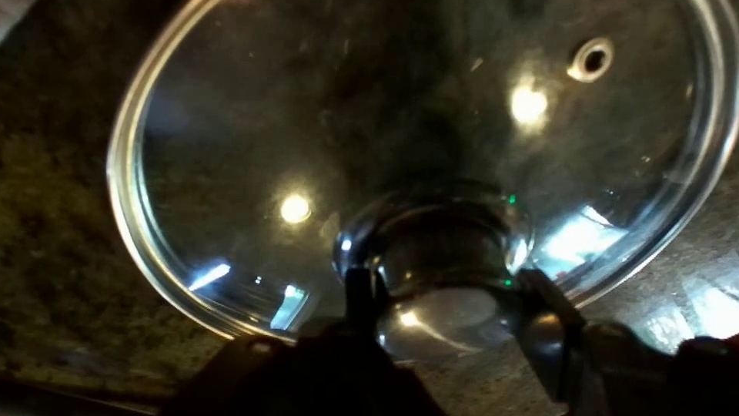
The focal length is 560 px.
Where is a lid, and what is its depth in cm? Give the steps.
Location: (356, 94)
Endpoints: (110, 158), (725, 158)
Apparent span = 725 - 110 = 615 px
Actual span ≈ 18.8 cm
Distance from the camera = focal length · actual span / apparent span = 560 · 18.8 / 615 = 17.1 cm
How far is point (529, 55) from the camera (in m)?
0.160
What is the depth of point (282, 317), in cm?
24.5
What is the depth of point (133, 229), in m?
0.185
